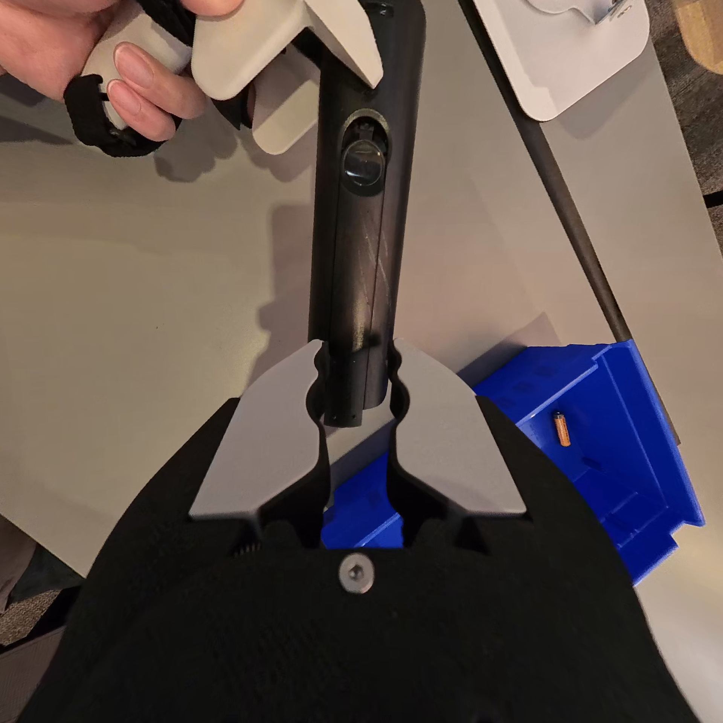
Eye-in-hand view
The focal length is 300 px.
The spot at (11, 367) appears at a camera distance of 0.239 m.
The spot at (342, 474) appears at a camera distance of 0.313 m.
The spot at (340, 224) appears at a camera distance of 0.132 m.
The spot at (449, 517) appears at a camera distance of 0.064 m.
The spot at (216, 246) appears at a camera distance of 0.257 m.
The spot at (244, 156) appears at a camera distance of 0.252 m.
